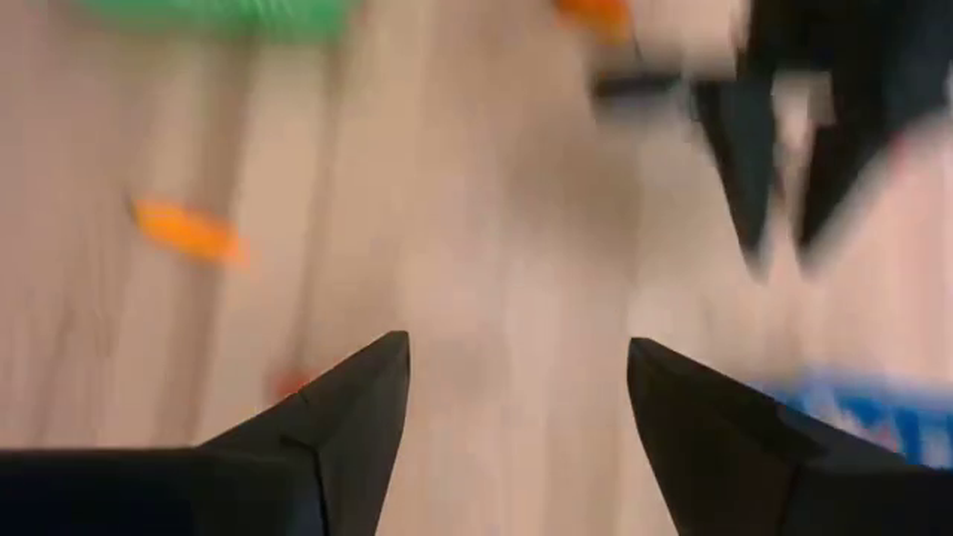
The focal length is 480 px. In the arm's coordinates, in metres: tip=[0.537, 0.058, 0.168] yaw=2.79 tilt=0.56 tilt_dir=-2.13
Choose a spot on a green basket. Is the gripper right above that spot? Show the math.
Green basket: pixel (325, 23)
Spot straight below the gripper: (461, 356)
Error right in the picture ≈ -0.079 m
Error up in the picture ≈ 0.179 m
Picture right, in the arm's axes = (cos(yaw), sin(yaw)) = (cos(2.79), sin(2.79)) = (-0.939, 0.344)
Picture up, in the arm's axes = (-sin(yaw), cos(yaw)) = (-0.344, -0.939)
Move = error right × picture right + error up × picture up = -0.079 × (-0.939, 0.344) + 0.179 × (-0.344, -0.939) = (0.013, -0.195) m
Target = tip + move = (0.537, 0.058) + (0.013, -0.195) = (0.550, -0.137) m
Length of the move = √(0.013² + (-0.195)²) = 0.195 m
Lined up (within 0.02 m)? 0.195 ≥ 0.02, so no
